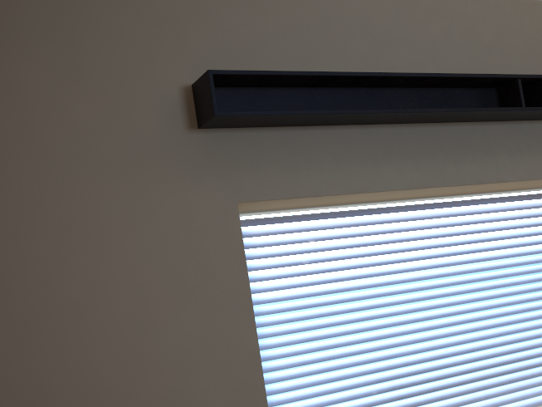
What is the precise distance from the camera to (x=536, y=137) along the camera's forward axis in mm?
4568

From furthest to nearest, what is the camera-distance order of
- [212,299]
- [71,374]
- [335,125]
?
[335,125]
[212,299]
[71,374]

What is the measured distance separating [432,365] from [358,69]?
178cm

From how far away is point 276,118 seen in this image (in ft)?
11.7

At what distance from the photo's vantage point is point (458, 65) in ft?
14.4

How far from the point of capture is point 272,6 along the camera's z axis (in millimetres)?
3854

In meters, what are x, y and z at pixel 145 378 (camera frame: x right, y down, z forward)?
(-0.55, 0.77, 3.17)

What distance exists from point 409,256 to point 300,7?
1.57 m

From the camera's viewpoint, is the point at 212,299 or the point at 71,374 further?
the point at 212,299

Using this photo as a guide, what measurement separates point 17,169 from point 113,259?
550 mm

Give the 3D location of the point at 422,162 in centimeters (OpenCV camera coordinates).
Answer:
(84, -22, 412)

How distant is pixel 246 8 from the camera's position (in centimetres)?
378

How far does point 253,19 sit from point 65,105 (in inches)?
42.8

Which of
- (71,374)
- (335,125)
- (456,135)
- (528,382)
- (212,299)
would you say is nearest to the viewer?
(71,374)

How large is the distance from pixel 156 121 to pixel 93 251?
681 millimetres

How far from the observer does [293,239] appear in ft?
13.3

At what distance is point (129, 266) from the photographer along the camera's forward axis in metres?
3.24

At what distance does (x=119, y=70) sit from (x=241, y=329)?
132 cm

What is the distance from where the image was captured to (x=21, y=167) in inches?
122

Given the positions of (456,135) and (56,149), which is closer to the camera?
(56,149)

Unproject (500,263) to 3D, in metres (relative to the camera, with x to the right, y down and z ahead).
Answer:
(1.47, 0.39, 4.73)

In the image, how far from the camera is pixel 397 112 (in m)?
3.84
